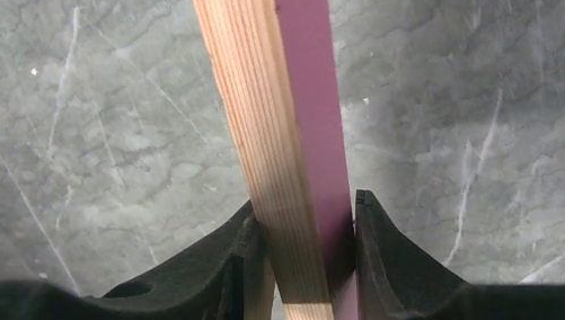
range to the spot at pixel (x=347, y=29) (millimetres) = 147
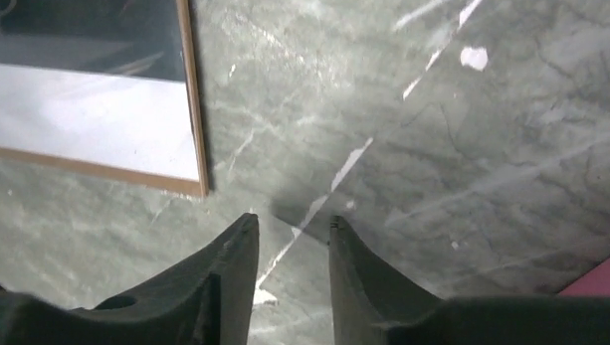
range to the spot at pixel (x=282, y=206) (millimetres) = 158
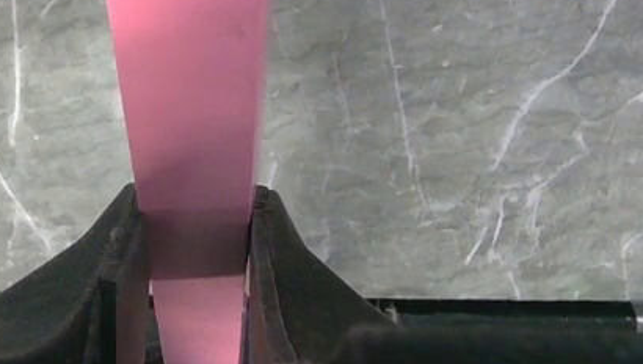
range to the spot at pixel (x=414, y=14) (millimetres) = 263
